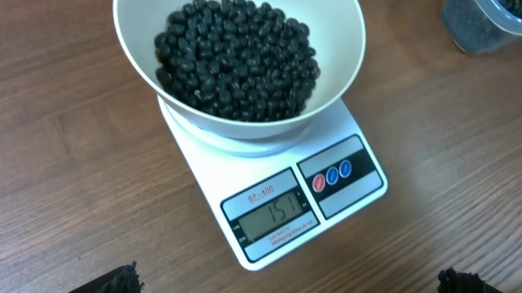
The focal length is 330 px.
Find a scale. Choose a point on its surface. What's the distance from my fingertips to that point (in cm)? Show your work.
Where the fingertips would meet: pixel (296, 286), depth ≈ 9.5 cm
Scale: pixel (288, 184), depth ≈ 27.5 cm
Forward = object depth - fingertip depth = 27.5 - 9.5 = 18.0 cm
Right of the fingertips ≈ -0.8 cm
Down from the fingertips ≈ -2.3 cm
Total distance = sqrt(forward^2 + right^2 + down^2) = sqrt(18.0^2 + (-0.8)^2 + (-2.3)^2) = 18.2 cm
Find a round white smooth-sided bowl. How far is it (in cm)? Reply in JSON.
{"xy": [325, 9], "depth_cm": 26.9}
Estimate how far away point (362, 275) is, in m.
0.290
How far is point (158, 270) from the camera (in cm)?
25.4
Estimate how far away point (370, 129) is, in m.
0.334
